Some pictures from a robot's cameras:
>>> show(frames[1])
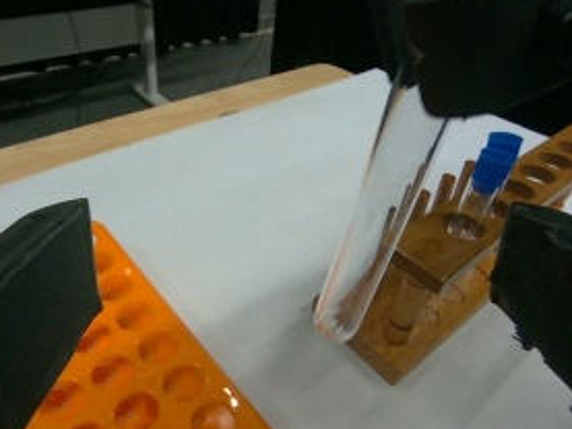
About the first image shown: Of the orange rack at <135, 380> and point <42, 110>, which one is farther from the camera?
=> Point <42, 110>.
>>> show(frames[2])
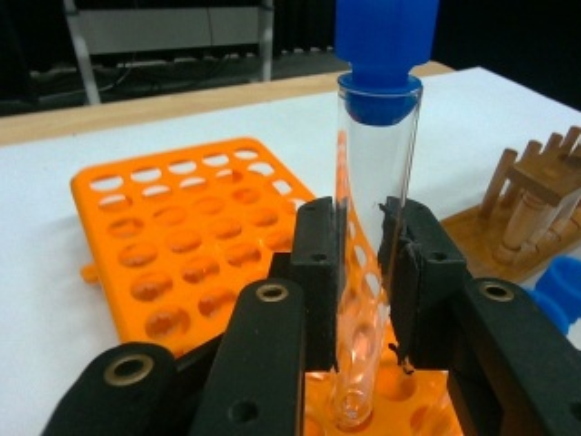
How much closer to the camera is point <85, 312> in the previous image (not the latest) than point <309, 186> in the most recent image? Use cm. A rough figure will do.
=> 25 cm.
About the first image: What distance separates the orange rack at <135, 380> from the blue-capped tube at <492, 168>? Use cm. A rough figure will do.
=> 19 cm.
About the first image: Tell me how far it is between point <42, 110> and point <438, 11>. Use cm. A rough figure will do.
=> 199 cm.
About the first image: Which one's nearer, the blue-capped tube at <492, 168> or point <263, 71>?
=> The blue-capped tube at <492, 168>.
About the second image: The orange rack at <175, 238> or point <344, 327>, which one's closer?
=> Point <344, 327>.
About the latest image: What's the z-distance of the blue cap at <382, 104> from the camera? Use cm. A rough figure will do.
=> 6 cm.
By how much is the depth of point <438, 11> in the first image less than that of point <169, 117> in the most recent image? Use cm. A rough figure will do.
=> 38 cm.
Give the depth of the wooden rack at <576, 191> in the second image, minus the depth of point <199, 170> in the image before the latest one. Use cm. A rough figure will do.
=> -20 cm.
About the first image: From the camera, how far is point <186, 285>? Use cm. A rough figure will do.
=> 30 cm.
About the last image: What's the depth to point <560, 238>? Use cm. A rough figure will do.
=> 28 cm.
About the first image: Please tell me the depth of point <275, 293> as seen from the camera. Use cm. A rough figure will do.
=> 30 cm.
